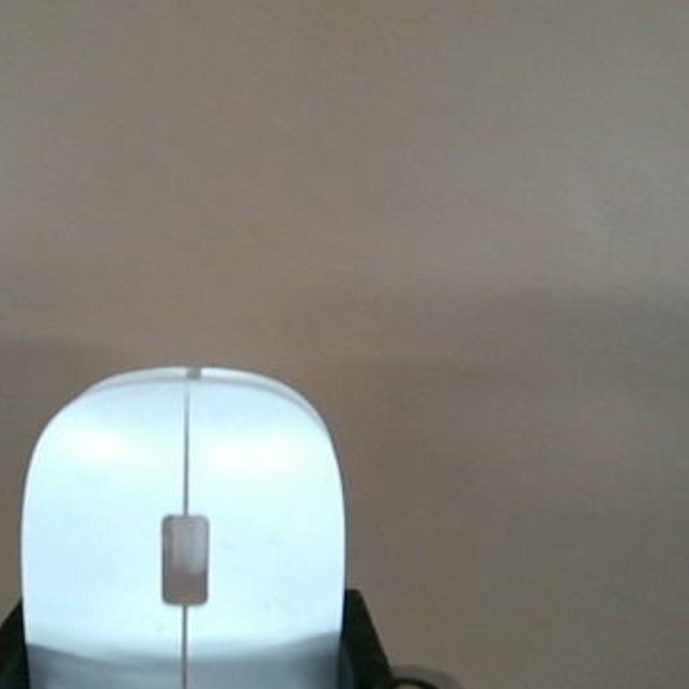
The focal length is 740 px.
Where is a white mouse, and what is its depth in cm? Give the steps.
Location: (186, 544)
Edge pixels: (23, 594), (341, 594)
Size in the image = 341 - 23 = 318 px
Physical size ≈ 5.6 cm
Depth = focal length · physical size / size in the image = 740 · 5.6 / 318 = 13.0 cm
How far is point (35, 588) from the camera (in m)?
0.129
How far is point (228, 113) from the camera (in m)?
0.226
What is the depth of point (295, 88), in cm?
22.5
